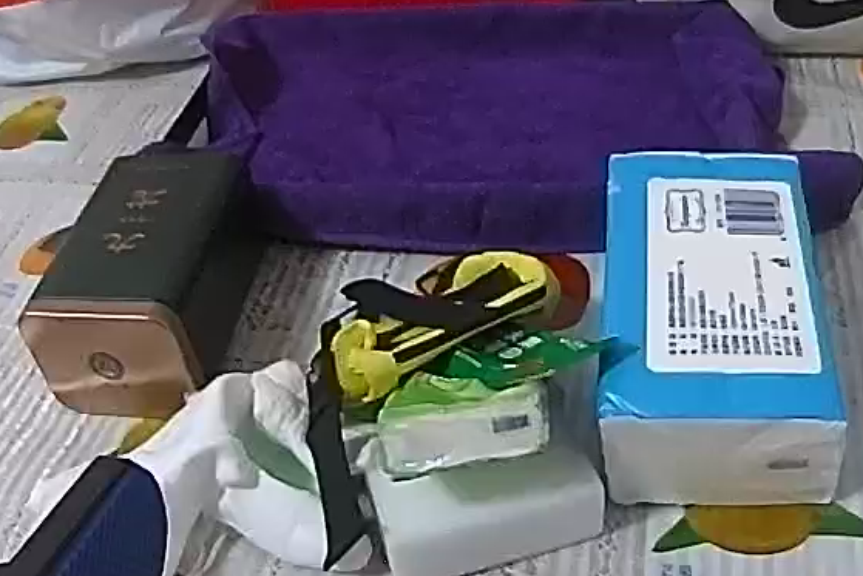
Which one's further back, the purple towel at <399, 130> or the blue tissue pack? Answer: The purple towel.
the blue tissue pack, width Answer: 8.6 centimeters.
